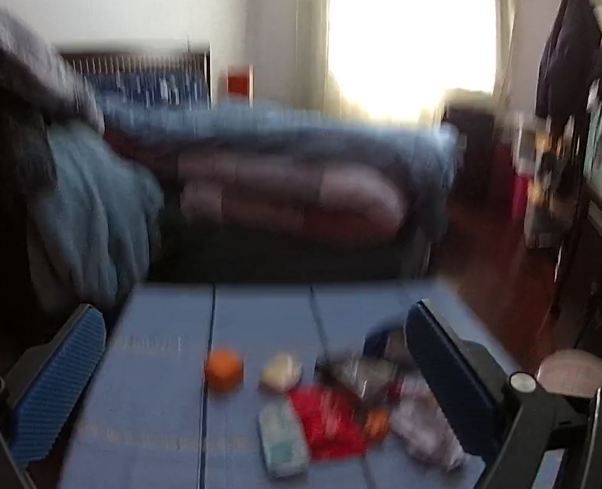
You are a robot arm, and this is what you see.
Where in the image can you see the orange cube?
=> [224, 371]
